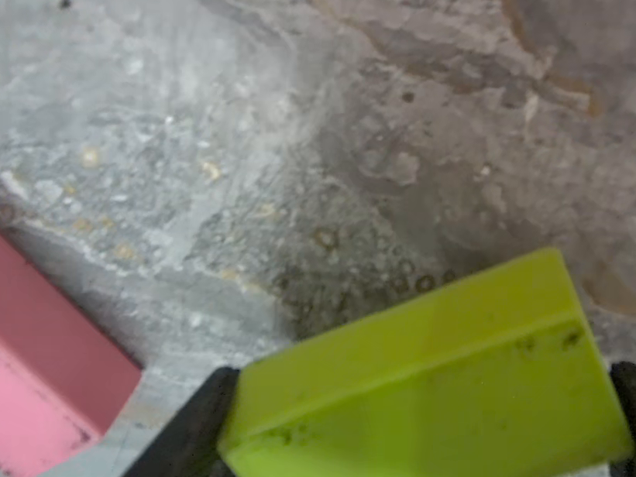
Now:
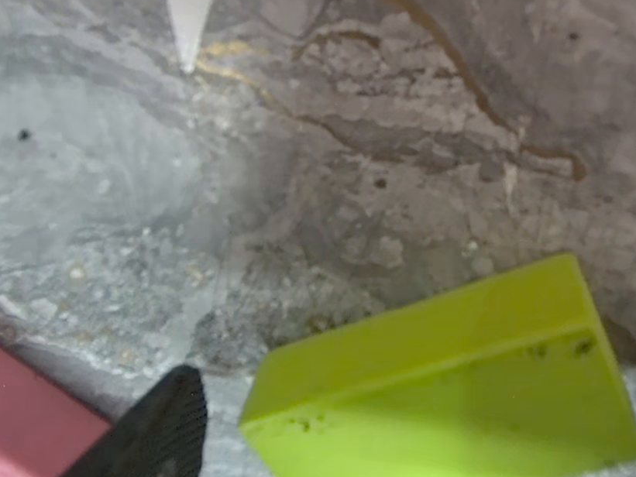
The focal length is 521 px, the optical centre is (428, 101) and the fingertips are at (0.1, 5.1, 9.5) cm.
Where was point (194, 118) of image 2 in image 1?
[239, 7]
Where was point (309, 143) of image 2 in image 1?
[346, 47]
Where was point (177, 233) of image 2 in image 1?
[200, 125]
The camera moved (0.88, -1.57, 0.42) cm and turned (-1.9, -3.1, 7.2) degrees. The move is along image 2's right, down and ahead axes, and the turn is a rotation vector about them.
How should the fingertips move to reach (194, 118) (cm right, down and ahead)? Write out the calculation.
In image 1: (239, 7)
Lens distortion: small, but non-square pixels can throw off triangulation
Estimated depth ~ 8.1 cm
Right of the camera = (x - centre x) * depth / focal length = (194 - 428) * 8.1 / 521 = -3.6 cm
Down from the camera = (y - centre y) * depth / focal length = (118 - 101) * 8.1 / 521 = 0.3 cm
From the fingertips = (right, down, depth) - fingertips = (-3.6, 0.3, 8.1) - (0.1, 5.1, 9.5) = (-3.7, -4.8, -1.4) cm
If I closed now, would that point be between the fingertips? no
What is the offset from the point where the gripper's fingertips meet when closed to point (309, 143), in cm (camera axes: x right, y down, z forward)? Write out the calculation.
In image 1: (346, 47)
Lens distortion: small
With the camera's turn undone = (346, 47) rotated by (1.9, 3.1, -7.2) degrees = (367, 39)
Shift in y = 39 - 143 = -104 px
Pixels from centre = 39 - 101 = -62 px
Depth = (focal length * move down - pixels from centre * move ahead) / shift = (521 * (-1.57) - (-62) * 0.42) / (-104) = (-817.97 - (-26.04)) / (-104) = -791.93 / (-104) = 7.6 cm
Right of the camera = (x - centre x) * depth / focal length = (309 - 428) * 7.6 / 521 = -1.7 cm
Down from the camera = (y - centre y) * depth / focal length = (143 - 101) * 7.6 / 521 = 0.6 cm
From the fingertips = (right, down, depth) - fingertips = (-1.7, 0.6, 7.6) - (0.1, 5.1, 9.5) = (-1.8, -4.5, -1.9) cm
If I closed now, would that point be between the fingertips? no
